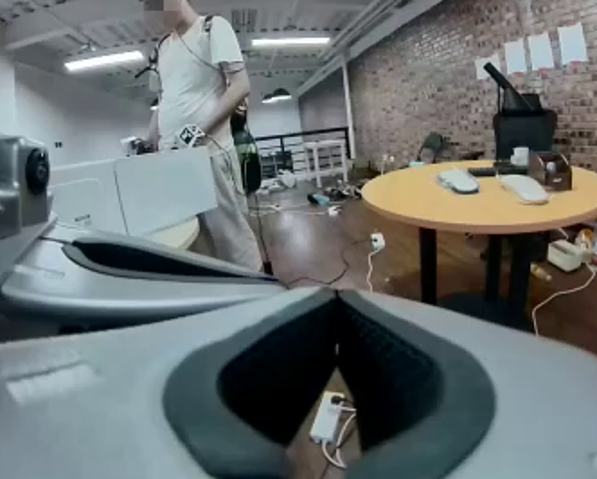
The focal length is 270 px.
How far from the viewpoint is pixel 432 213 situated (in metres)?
0.717

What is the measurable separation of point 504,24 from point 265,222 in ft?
10.868

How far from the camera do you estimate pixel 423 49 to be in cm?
256.8

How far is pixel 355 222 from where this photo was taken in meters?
2.846

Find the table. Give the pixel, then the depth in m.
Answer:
[486, 202], 0.705 m

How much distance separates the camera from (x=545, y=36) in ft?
3.813

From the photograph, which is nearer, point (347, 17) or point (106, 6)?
point (106, 6)

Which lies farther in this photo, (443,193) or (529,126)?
(529,126)

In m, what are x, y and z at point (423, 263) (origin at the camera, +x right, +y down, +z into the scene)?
(0.566, 0.133, 1.193)

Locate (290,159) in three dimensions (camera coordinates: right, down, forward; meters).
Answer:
(-0.182, -1.548, 5.166)

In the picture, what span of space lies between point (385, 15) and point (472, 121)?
7.477 ft

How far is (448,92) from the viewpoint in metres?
2.449

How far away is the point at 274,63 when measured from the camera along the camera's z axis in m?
4.599

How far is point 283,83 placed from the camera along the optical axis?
5.028 metres

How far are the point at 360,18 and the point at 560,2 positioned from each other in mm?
2725

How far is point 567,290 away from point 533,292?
0.691 ft

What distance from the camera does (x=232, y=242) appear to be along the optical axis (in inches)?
52.40
